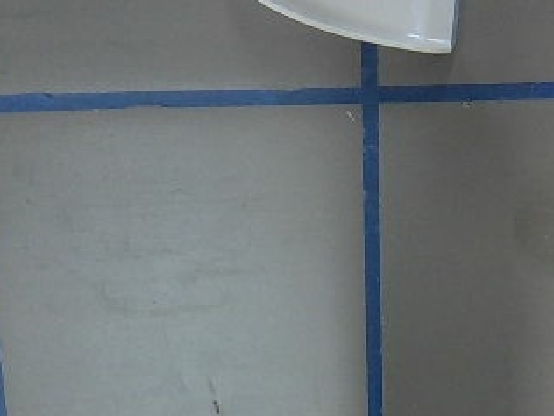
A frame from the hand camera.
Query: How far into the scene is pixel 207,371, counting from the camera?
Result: Around 20.5in.
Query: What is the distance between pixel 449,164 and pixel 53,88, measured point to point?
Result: Around 9.4in.
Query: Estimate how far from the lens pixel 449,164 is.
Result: Around 19.6in.
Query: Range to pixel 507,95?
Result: Around 19.4in.
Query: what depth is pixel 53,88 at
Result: Around 19.9in.
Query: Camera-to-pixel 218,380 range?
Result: Around 20.5in.
